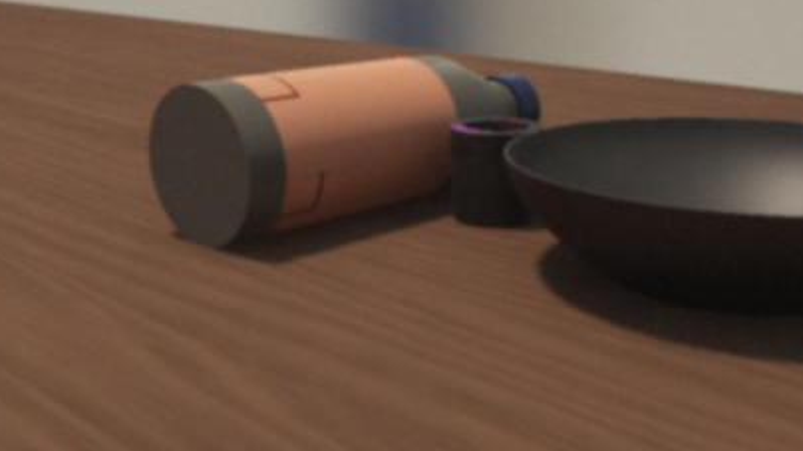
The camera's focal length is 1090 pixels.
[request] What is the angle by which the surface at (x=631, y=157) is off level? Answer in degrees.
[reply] 54
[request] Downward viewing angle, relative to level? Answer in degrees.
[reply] 15
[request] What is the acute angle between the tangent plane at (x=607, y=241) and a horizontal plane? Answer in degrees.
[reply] 53
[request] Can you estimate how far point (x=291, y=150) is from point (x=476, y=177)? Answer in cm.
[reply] 6.9
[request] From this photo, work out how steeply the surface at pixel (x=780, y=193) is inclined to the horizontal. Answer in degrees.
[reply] 42
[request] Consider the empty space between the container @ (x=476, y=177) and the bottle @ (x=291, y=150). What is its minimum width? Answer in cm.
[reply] 0.4
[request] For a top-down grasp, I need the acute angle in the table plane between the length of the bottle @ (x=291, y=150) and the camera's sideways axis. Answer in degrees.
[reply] 47
